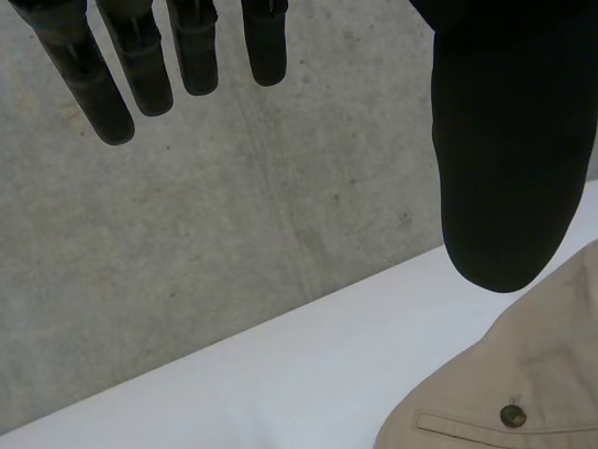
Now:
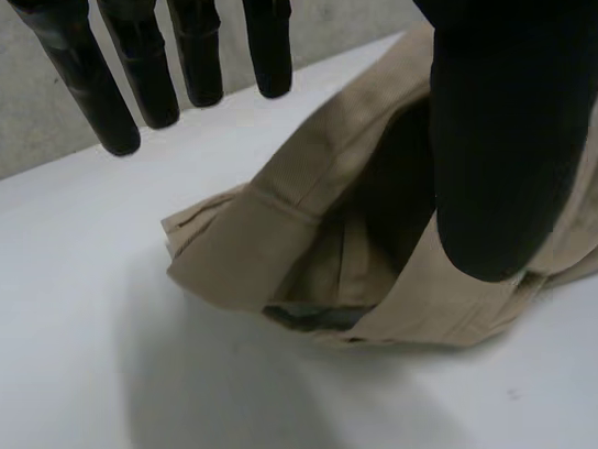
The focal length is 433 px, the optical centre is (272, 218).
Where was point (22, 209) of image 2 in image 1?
[141, 427]
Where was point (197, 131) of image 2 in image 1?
[296, 343]
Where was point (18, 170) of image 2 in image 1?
[133, 374]
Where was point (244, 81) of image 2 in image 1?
[334, 284]
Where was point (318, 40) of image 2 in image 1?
[400, 242]
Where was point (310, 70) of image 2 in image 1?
[395, 273]
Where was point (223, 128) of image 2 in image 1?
[321, 342]
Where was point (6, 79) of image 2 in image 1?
[133, 297]
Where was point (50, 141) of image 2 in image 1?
[162, 347]
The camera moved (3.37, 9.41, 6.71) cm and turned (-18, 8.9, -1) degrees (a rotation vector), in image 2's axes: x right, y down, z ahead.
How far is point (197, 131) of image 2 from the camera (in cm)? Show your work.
Same point in image 1: (296, 343)
Lens distortion: small
With the camera's turn undone = (296, 343) rotated by (18, -8.9, 1) degrees = (227, 203)
Disparity in y = 203 − 131 = 72 px
Pixels from centre = 203 − 218 = -15 px
Depth = (focal length × move down − pixels from centre × move ahead) / disparity = (433 × 9.41 − (-15) × 6.71) / 72 = (4074.53 − (-100.65)) / 72 = 4175.18 / 72 = 58.0 cm
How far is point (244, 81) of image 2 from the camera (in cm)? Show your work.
Same point in image 1: (334, 284)
Lens distortion: small
With the camera's turn undone = (334, 284) rotated by (18, -8.9, 1) degrees = (266, 147)
Disparity in y = 147 − 81 = 66 px
Pixels from centre = 147 − 218 = -71 px
Depth = (focal length × move down − pixels from centre × move ahead) / disparity = (433 × 9.41 − (-71) × 6.71) / 66 = (4074.53 − (-476.41)) / 66 = 4550.94 / 66 = 69.0 cm
